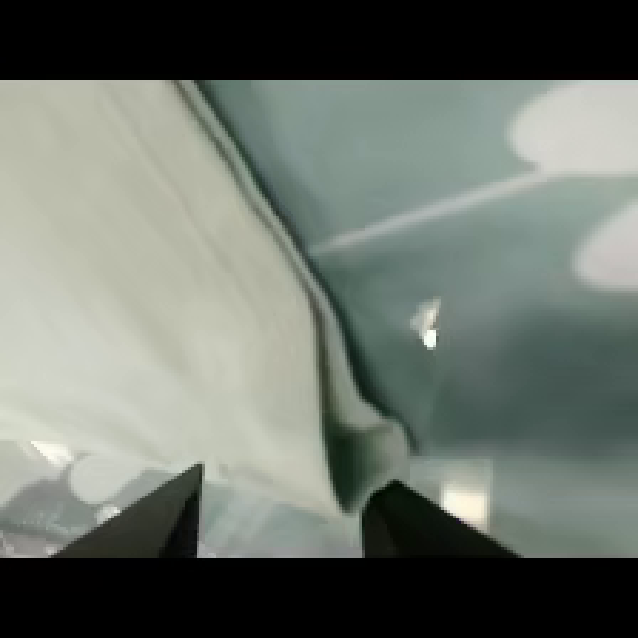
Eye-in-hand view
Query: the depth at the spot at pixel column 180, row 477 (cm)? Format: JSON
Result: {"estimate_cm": 17.8}
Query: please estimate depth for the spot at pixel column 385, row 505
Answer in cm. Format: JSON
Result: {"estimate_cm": 16.7}
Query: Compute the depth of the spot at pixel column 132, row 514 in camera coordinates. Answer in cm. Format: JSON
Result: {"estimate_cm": 15.3}
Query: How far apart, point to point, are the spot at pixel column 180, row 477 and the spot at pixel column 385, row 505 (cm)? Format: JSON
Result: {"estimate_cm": 5.6}
